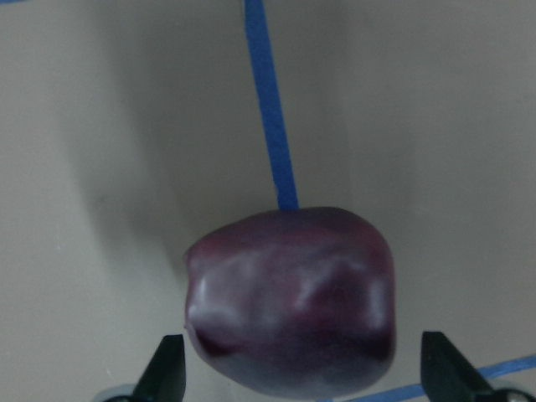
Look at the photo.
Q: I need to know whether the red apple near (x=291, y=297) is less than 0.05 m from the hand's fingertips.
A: yes
